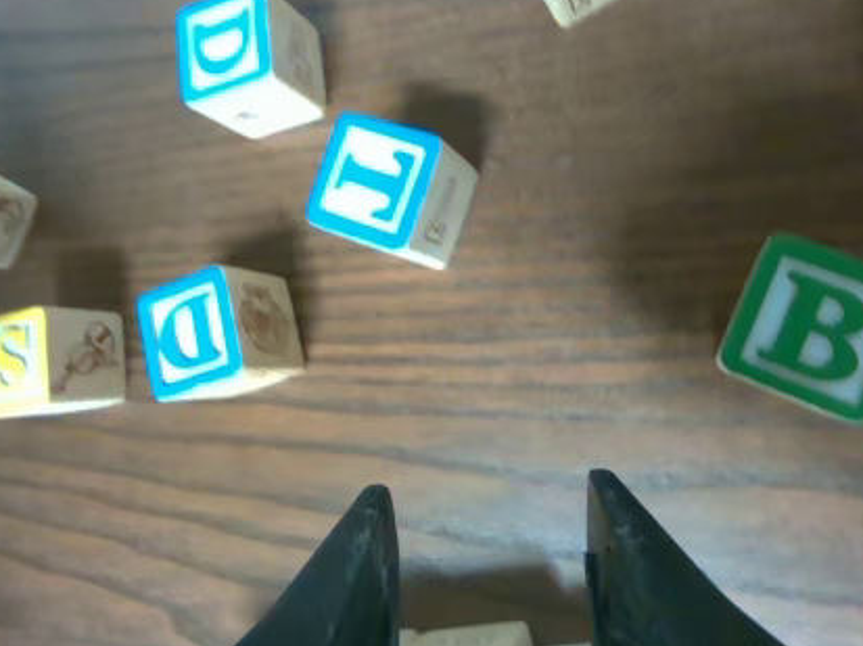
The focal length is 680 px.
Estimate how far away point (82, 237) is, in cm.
23.8
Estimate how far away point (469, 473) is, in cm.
18.3
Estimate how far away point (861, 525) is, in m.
0.152
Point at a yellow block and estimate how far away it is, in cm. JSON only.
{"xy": [9, 337], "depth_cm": 20.3}
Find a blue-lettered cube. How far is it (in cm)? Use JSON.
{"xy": [251, 51], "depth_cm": 18.5}
